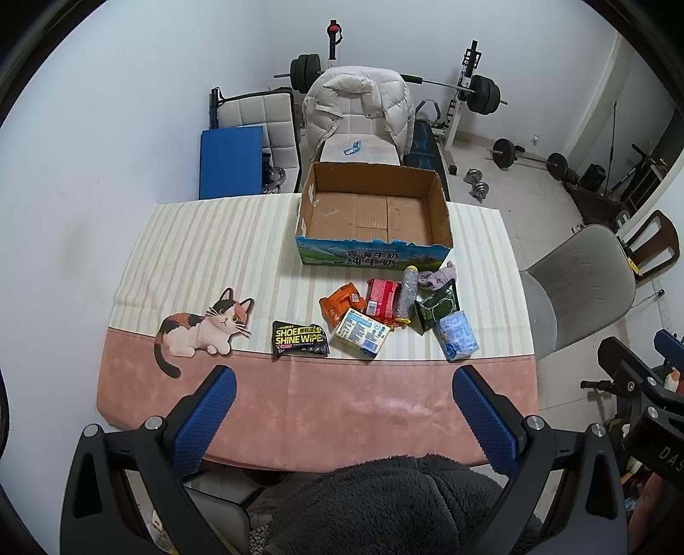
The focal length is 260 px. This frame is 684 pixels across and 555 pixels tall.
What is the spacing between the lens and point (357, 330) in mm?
544

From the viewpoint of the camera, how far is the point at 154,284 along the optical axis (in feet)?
1.928

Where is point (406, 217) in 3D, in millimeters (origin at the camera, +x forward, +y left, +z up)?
(694, -193, 214)

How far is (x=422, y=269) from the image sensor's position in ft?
2.044

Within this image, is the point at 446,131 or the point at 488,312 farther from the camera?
the point at 446,131

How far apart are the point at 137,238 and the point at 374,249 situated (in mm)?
710

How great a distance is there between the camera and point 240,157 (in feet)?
3.074

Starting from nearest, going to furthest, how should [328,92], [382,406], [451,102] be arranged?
1. [382,406]
2. [328,92]
3. [451,102]

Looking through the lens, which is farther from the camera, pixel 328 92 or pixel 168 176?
pixel 328 92

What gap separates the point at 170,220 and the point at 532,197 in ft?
7.990

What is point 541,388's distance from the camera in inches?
43.76

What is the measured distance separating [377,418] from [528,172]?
2.580 m

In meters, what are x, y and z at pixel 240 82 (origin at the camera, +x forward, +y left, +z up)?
(1.014, 0.528, 1.158)

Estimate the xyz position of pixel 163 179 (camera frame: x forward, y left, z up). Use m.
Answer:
(0.701, 0.600, 0.397)

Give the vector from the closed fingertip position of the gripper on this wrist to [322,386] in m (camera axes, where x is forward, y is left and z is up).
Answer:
(0.391, 0.031, -0.155)

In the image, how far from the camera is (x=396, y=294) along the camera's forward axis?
600 mm

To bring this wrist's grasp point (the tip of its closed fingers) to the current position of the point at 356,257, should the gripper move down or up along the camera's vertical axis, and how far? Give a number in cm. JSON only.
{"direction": "up", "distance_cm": 11.9}

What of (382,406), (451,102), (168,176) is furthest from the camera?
(451,102)

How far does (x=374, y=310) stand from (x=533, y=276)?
0.913 meters

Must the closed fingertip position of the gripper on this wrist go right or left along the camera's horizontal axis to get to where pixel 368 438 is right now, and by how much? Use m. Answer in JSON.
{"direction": "right", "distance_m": 0.063}

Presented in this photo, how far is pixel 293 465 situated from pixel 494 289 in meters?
0.648

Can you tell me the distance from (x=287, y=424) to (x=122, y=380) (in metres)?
0.447

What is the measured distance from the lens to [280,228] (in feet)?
2.229

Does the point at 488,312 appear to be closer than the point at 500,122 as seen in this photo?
Yes

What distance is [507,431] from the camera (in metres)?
0.068

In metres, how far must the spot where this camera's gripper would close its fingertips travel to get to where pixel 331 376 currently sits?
0.422

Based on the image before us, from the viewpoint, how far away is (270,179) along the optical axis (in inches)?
43.26
